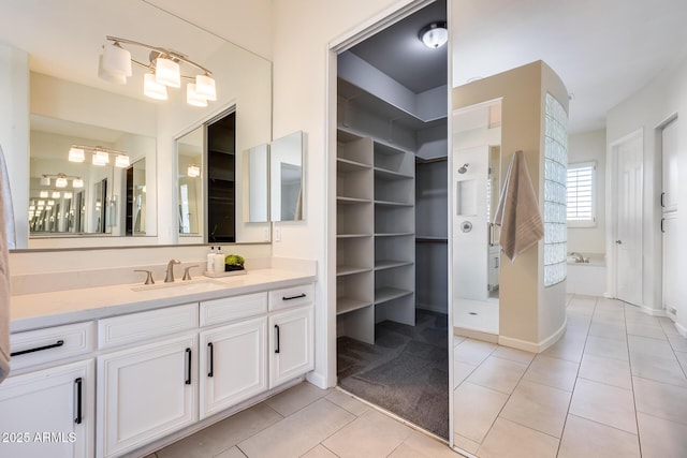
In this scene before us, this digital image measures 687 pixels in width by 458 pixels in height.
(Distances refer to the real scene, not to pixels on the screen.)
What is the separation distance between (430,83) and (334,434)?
3709mm

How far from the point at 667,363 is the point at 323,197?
1844mm

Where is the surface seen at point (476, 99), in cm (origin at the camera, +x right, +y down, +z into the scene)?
(67, -66, 152)

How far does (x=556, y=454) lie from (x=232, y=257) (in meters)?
2.08

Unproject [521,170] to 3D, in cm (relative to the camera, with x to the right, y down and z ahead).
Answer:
(83, -28, 141)

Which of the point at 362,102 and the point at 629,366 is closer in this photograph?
the point at 629,366

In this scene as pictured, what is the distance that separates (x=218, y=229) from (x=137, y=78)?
1.07 metres

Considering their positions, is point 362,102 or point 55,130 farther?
point 362,102

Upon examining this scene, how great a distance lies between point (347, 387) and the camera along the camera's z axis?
2125 mm

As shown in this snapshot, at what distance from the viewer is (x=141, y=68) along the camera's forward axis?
73.9 inches

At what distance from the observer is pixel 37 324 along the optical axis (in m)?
1.13

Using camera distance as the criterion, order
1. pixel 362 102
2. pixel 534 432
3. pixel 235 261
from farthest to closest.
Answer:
pixel 362 102, pixel 235 261, pixel 534 432

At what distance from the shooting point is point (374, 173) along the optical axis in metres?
3.09

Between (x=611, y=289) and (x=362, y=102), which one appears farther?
(x=362, y=102)

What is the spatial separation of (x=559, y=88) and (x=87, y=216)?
2.49 meters

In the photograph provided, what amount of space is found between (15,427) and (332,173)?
190cm

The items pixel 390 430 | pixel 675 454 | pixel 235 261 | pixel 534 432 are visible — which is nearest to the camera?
pixel 675 454

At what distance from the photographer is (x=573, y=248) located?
143 cm

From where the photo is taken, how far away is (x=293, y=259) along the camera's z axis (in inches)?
91.1

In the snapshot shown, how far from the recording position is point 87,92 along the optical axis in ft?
5.57

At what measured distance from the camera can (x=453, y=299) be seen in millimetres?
1586

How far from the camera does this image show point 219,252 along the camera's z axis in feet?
7.21

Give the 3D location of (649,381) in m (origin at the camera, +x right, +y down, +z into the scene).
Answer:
(1.22, 0.61, 1.19)
